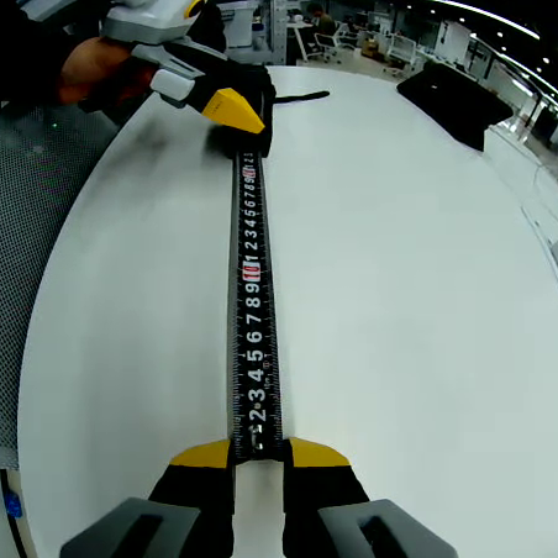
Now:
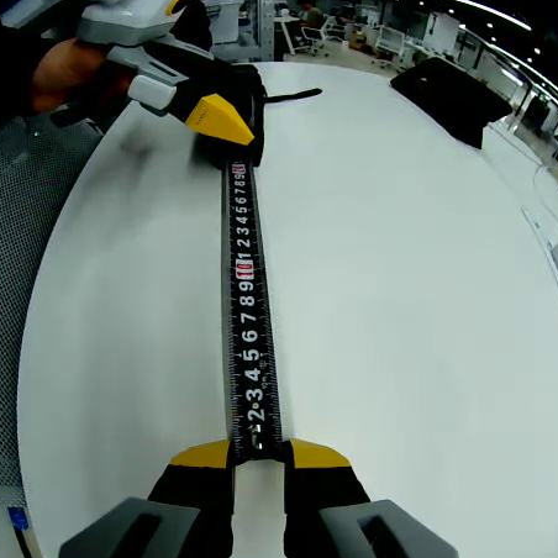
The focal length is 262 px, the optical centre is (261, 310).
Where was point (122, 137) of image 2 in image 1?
[140, 130]
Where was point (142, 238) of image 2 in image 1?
[155, 223]
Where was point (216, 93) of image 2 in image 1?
[230, 87]
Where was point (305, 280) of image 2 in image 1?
[306, 265]
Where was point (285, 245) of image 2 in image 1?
[289, 232]
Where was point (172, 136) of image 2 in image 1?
[186, 130]
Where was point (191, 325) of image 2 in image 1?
[197, 301]
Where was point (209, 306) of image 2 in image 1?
[214, 285]
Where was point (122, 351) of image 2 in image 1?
[130, 324]
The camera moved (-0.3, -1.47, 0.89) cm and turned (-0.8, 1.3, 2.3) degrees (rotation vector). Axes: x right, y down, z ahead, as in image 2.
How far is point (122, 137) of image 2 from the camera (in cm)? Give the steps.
Same point in image 1: (140, 130)
Lens distortion: too large to triangulate
Estimated depth ≈ 24.7 cm
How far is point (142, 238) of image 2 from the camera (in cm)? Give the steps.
Same point in image 1: (155, 223)
Lens distortion: too large to triangulate
Estimated depth ≈ 17.7 cm
